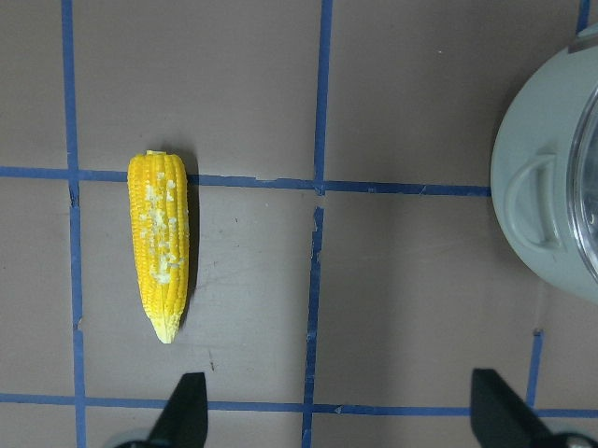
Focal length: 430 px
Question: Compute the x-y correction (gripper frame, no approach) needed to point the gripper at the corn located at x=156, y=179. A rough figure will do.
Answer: left by 14 cm and up by 7 cm

